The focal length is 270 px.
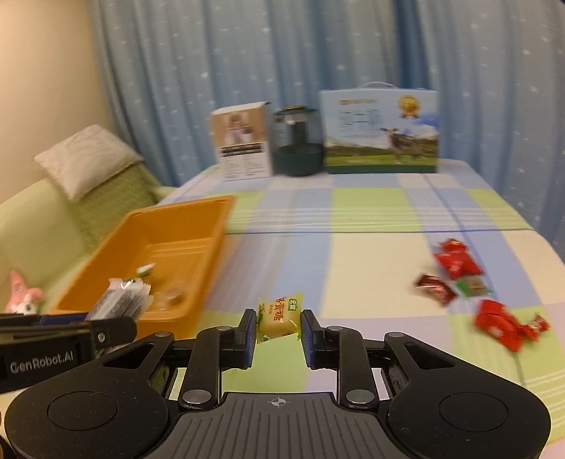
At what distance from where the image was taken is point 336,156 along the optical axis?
0.631 m

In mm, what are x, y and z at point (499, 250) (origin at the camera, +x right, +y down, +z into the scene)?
(329, 24, 327)

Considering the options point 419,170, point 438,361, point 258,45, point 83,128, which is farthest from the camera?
point 83,128

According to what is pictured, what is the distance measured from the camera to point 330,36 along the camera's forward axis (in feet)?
2.470

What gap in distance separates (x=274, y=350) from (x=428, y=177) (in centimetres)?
52.7

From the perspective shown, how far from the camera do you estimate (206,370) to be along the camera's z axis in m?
0.065

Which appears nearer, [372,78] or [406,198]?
[406,198]

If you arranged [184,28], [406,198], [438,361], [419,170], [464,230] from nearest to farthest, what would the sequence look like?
[438,361] < [464,230] < [406,198] < [419,170] < [184,28]

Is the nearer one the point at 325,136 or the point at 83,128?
the point at 325,136

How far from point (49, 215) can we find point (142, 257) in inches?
37.78

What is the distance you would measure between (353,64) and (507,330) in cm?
73.6

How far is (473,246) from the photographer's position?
1.132 ft

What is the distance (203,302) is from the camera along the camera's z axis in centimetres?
32.0

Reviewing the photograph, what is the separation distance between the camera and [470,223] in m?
0.396

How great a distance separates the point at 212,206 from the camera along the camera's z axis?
17.64 inches

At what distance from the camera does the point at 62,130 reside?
1.100 m

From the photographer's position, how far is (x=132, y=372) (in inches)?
2.30

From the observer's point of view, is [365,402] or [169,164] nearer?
[365,402]

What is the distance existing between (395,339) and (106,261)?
0.420 metres

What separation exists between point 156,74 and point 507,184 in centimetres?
151.0

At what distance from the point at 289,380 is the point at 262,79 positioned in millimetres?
955

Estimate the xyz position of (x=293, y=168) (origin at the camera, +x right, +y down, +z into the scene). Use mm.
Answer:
(25, -145, 656)

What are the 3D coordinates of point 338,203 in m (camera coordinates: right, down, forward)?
(0.104, -0.050, 0.516)
